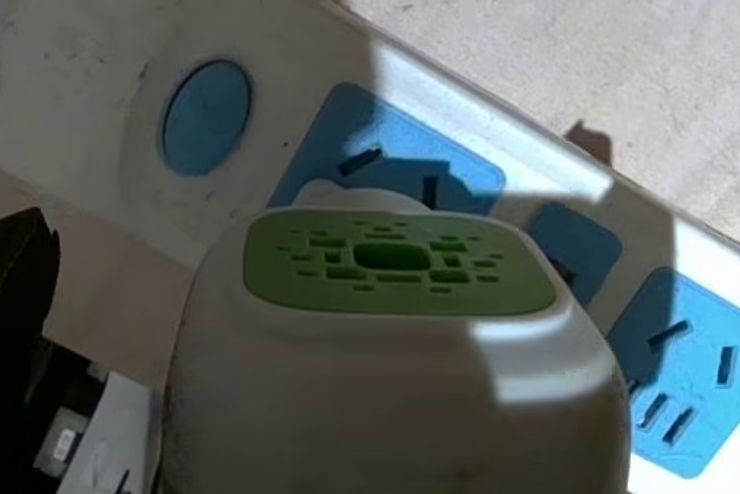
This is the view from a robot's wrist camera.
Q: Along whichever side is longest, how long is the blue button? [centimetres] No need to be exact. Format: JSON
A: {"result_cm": 2}
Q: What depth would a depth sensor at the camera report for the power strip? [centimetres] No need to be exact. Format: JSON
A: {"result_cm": 16}
